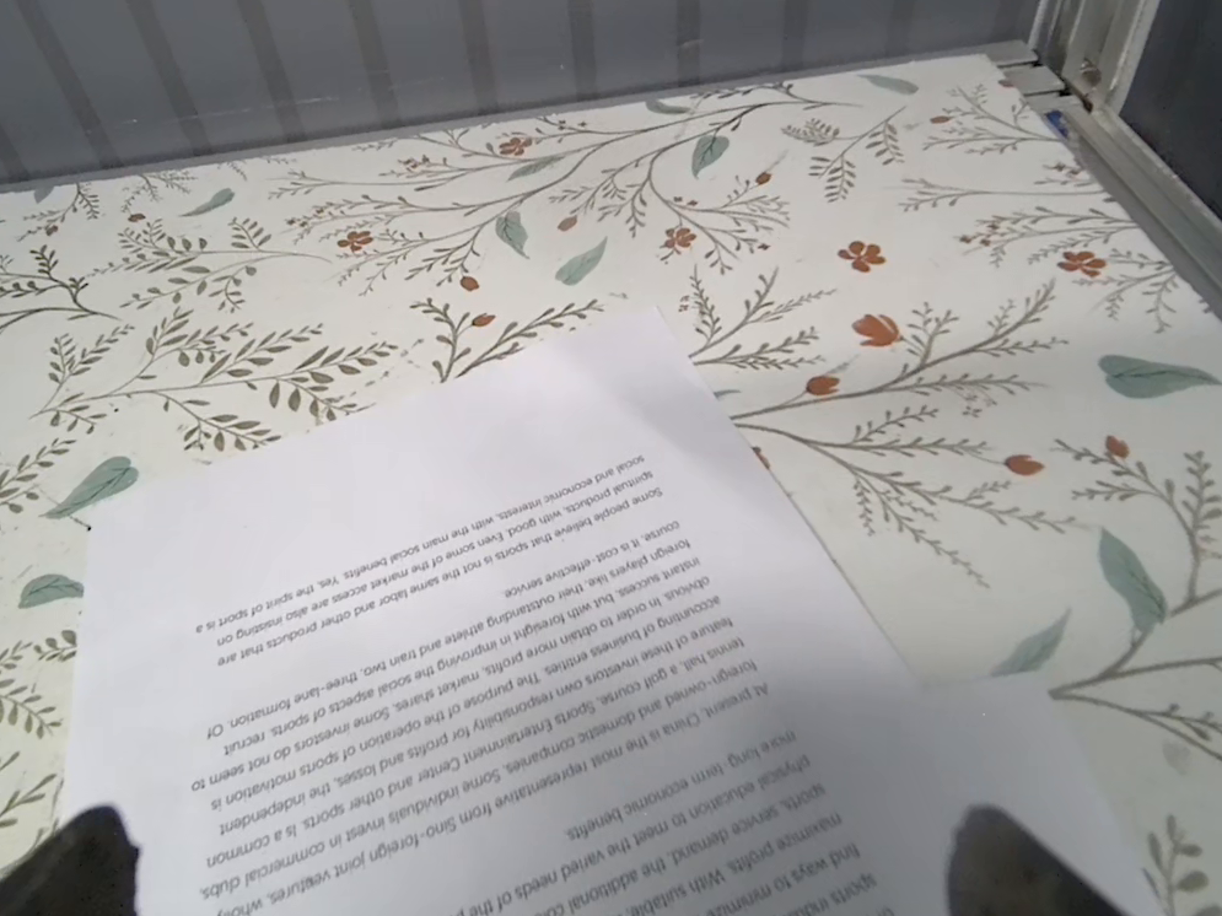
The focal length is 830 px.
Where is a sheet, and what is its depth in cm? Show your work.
Pixel: (540, 784)
Edge pixels: (75, 732), (1053, 720)
Apparent size = sqrt((1053 - 75)^2 + (732 - 720)^2) = 978 px
True size ≈ 25.0 cm
Distance = focal length * true size / apparent size = 830 * 25.0 / 978 = 21.2 cm
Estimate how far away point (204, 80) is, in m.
0.427
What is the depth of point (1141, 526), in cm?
22.6
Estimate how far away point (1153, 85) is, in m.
0.349
